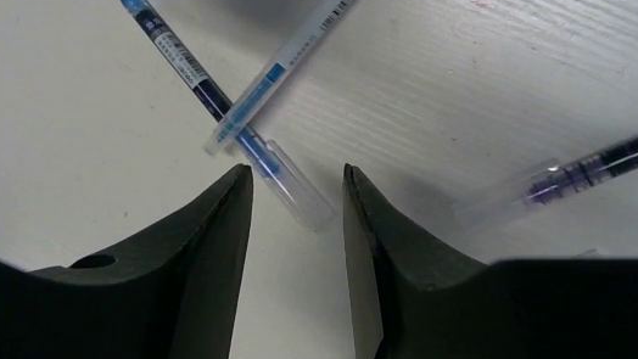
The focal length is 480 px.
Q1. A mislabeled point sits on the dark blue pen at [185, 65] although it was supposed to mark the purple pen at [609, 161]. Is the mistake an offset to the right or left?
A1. left

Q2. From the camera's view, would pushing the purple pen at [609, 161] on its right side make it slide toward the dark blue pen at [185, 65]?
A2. yes

